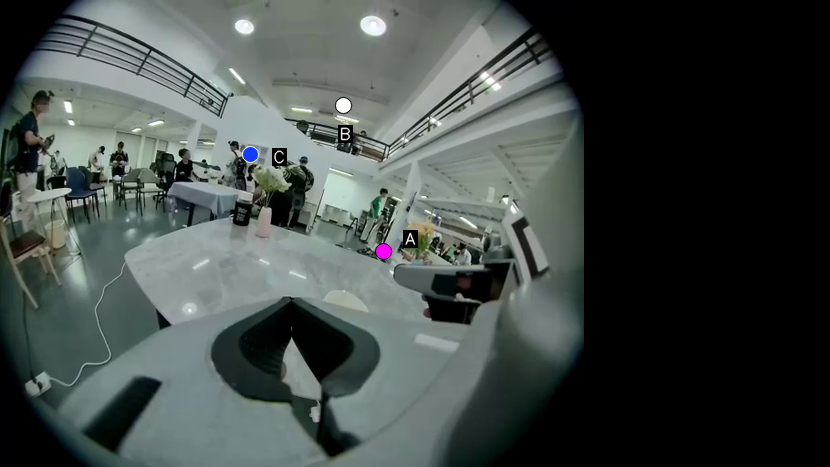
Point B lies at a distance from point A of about 6.47 m.
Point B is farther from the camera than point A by 2.10 m.
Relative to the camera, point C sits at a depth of 3.58 m.
